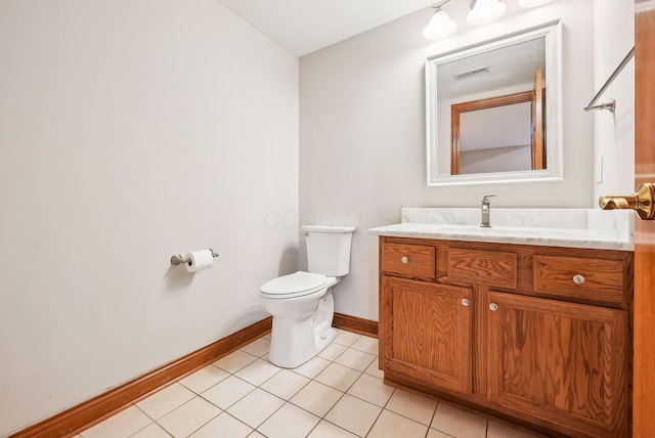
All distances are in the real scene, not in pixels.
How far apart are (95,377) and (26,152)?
1014mm

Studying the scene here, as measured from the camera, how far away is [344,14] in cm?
189

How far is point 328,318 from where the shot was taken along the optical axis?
6.89ft

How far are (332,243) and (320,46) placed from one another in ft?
5.23

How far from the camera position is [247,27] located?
1.99 m

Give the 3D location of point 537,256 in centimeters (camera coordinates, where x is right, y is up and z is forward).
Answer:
(83, -15, 110)

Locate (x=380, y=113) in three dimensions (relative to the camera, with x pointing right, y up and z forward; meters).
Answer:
(0.38, 0.77, 2.03)

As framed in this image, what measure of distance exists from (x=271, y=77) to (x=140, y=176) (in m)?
1.27

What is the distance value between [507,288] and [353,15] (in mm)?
1917

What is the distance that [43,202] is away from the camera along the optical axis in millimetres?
1148

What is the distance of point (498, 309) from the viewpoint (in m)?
1.17

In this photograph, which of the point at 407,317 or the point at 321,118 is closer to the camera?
the point at 407,317

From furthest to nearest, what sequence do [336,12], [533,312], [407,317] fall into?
[336,12] > [407,317] > [533,312]

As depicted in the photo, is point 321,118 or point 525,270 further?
point 321,118

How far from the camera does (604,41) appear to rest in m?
1.24

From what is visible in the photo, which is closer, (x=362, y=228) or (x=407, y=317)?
(x=407, y=317)

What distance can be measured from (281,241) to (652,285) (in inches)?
81.4

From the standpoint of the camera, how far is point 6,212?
1.07 meters

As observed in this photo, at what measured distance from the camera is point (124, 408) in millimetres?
1344

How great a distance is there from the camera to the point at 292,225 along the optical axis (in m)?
2.41

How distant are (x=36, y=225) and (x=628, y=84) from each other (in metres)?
2.29

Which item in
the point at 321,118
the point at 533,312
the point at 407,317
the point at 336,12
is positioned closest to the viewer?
the point at 533,312

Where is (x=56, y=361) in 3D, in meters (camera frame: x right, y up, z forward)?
(-1.15, -0.60, 1.18)
